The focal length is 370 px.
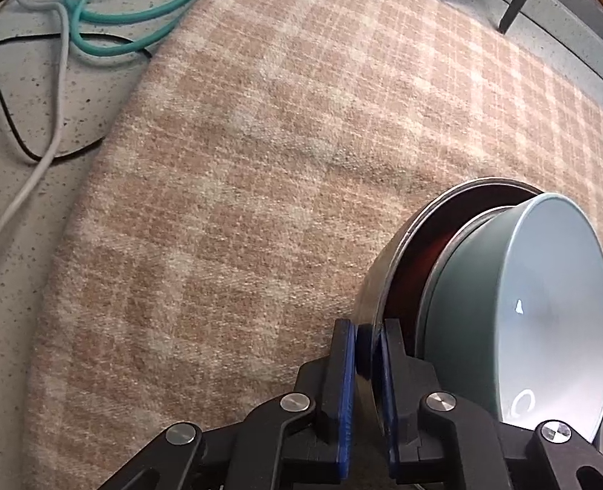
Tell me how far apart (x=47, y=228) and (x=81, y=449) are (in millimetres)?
120

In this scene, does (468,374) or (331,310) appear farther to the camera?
(331,310)

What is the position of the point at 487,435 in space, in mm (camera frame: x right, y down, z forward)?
(36, 39, 61)

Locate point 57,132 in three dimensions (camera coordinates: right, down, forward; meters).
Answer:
(-0.154, -0.065, 0.187)

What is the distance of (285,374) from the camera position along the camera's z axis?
0.556 ft

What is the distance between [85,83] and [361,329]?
0.231 m

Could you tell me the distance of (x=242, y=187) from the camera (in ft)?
0.606

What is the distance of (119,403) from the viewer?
0.148m

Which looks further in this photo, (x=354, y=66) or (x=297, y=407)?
(x=354, y=66)

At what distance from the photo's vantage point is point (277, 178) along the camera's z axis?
19.0 centimetres

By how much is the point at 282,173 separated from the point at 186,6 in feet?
0.558

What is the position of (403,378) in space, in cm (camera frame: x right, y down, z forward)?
(2.4, 3.4, 8.7)

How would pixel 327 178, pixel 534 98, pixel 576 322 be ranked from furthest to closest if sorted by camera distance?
1. pixel 534 98
2. pixel 327 178
3. pixel 576 322

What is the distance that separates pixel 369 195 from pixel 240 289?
8.7cm

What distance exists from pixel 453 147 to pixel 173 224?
17.5 centimetres

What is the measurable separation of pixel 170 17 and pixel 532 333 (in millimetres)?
302

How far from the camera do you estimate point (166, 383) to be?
0.511ft

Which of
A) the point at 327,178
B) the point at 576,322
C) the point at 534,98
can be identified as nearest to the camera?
the point at 576,322

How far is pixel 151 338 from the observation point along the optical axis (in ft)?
0.519

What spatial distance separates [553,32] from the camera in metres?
0.361

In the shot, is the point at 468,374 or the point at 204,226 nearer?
the point at 468,374

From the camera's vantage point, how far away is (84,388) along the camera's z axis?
0.476 feet

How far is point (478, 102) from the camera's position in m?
0.239
